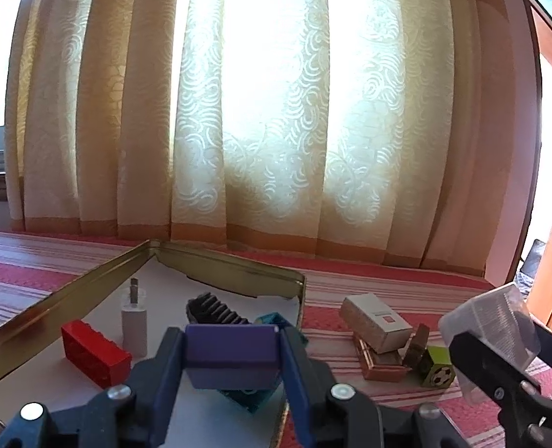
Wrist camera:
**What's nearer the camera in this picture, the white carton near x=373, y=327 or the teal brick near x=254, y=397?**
Between the white carton near x=373, y=327 and the teal brick near x=254, y=397, the one that comes first in depth is the teal brick.

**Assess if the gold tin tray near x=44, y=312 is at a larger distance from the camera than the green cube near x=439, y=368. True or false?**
False

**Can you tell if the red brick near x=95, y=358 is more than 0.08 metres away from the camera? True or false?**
True

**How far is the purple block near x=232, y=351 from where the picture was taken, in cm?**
The purple block near x=232, y=351 has a depth from the camera of 10.0 centimetres.

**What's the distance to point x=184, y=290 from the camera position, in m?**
The z-distance from the camera to point x=184, y=290 is 0.323 metres.

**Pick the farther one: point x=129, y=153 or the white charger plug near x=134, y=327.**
Between the white charger plug near x=134, y=327 and point x=129, y=153, the one that lies farther from the camera is point x=129, y=153.

